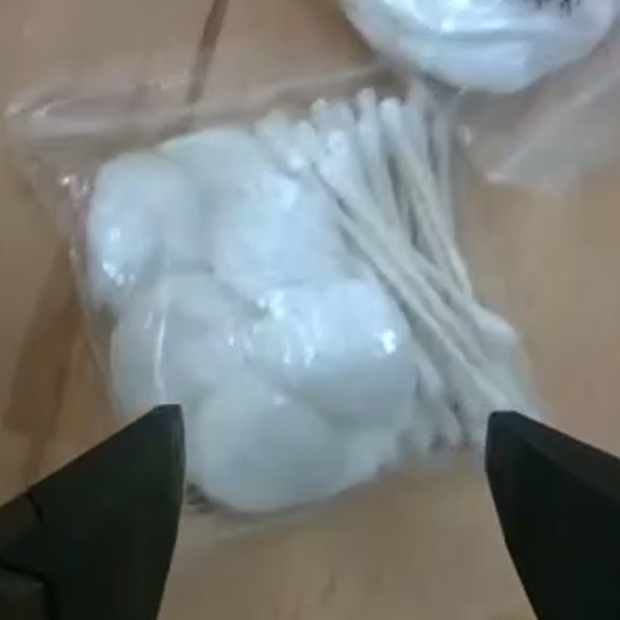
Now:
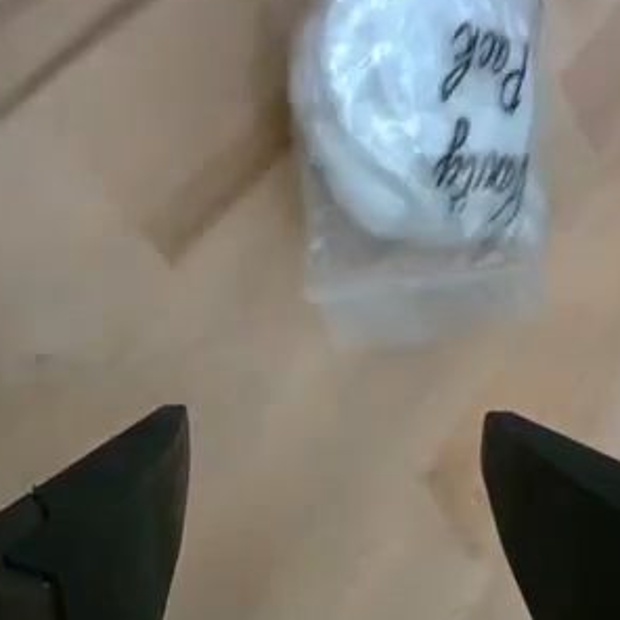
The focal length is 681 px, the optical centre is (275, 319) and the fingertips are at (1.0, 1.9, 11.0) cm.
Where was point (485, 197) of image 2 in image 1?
out of view
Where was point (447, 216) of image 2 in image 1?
[571, 21]
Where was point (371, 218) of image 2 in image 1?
[502, 79]
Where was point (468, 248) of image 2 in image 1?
[616, 29]
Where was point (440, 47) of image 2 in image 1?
out of view
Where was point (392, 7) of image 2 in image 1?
out of view
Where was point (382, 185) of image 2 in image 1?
[491, 45]
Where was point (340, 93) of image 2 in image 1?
[399, 4]
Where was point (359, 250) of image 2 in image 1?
[511, 109]
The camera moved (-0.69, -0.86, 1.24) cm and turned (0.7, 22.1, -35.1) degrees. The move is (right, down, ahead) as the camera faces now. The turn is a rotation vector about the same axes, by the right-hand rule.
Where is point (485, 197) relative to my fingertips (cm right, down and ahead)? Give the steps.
Same point in image 1: out of view, so can't triangulate
Estimated depth ≈ 15.7 cm
Right of the camera = (x - centre x) * depth / focal length = (485 - 275) * 15.7 / 681 = 4.8 cm
Down from the camera = (y - centre y) * depth / focal length = (197 - 319) * 15.7 / 681 = -2.8 cm
Offset = (right, down, depth) - fingertips = (4.8, -2.8, 15.7) - (1.0, 1.9, 11.0) = (3.8, -4.7, 4.7) cm
Between the fingers? no
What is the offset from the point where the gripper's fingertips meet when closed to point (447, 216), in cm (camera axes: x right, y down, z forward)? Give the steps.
Same point in image 1: (571, 21)
Lens distortion: small
With the camera's turn undone = (571, 21) rotated by (-0.7, -22.1, 35.1) degrees = (403, 189)
Parallax in x = 403 - 447 = -44 px
Pixels from centre = 403 - 275 = 128 px
Depth = (focal length * move right - pixels from centre * move ahead) / parallax = (681 * (-0.69) - 128 * 1.24) / (-44) = (-469.89 - 158.72) / (-44) = -628.61 / (-44) = 14.3 cm
Right of the camera = (x - centre x) * depth / focal length = (447 - 275) * 14.3 / 681 = 3.6 cm
Down from the camera = (y - centre y) * depth / focal length = (216 - 319) * 14.3 / 681 = -2.2 cm
Offset = (right, down, depth) - fingertips = (3.6, -2.2, 14.3) - (1.0, 1.9, 11.0) = (2.6, -4.1, 3.3) cm
Between the fingers? no
